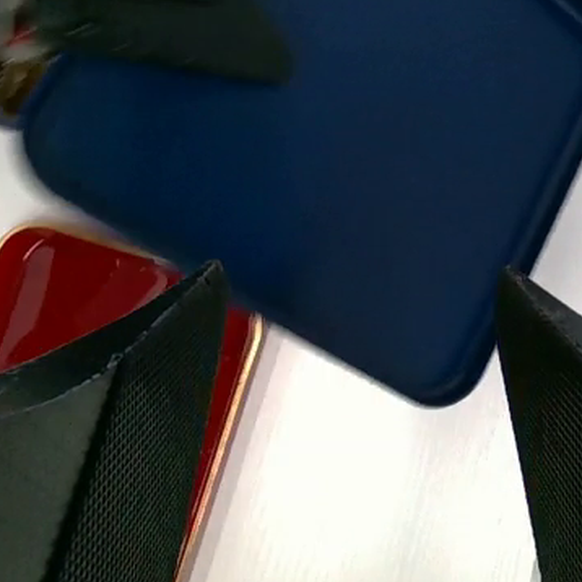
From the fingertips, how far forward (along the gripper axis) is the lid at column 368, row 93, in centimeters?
10.9
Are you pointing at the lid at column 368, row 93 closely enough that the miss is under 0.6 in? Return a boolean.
false
